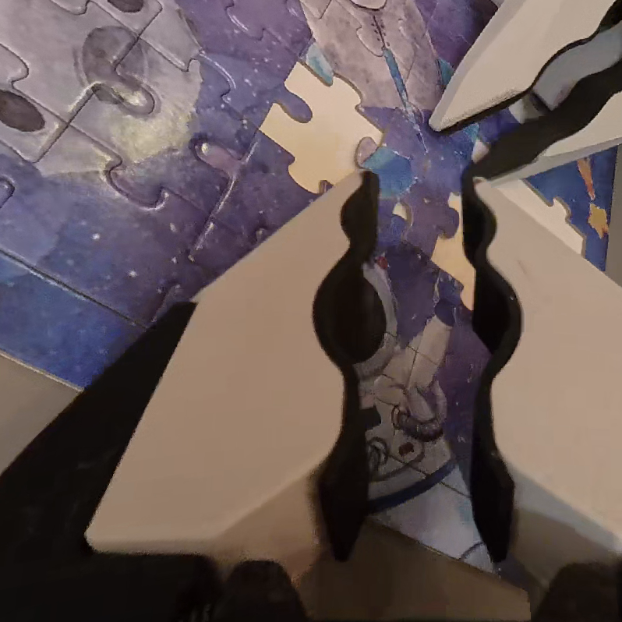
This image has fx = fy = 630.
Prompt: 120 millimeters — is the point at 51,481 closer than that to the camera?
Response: Yes.

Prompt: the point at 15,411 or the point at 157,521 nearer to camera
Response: point at 157,521

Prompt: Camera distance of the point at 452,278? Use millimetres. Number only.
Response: 177

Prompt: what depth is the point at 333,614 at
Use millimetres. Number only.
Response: 137

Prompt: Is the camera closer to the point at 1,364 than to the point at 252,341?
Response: No.

